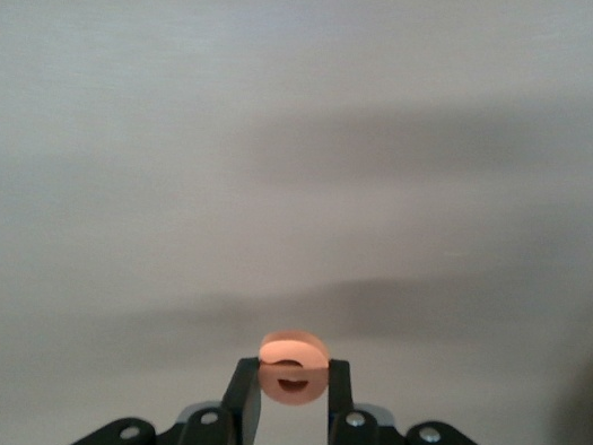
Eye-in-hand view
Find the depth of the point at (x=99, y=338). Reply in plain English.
From where the picture was taken, the point at (x=99, y=338) is about 23.8cm away.
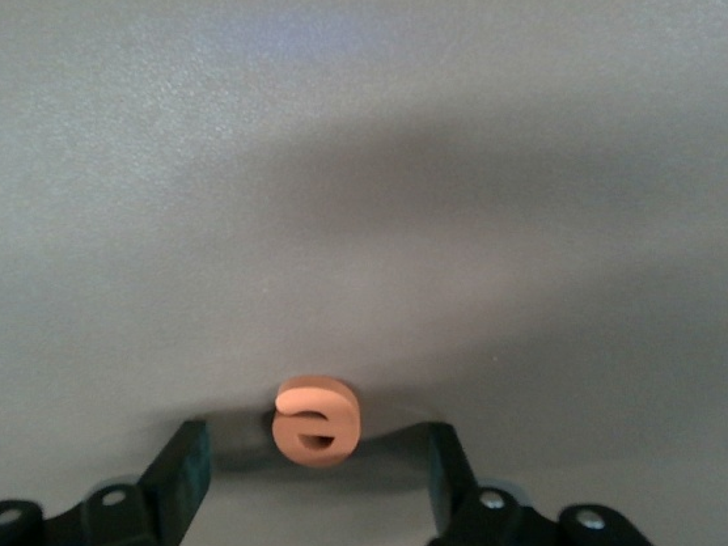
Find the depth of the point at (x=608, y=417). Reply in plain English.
From where the picture was taken, the point at (x=608, y=417) is about 15.0cm away.
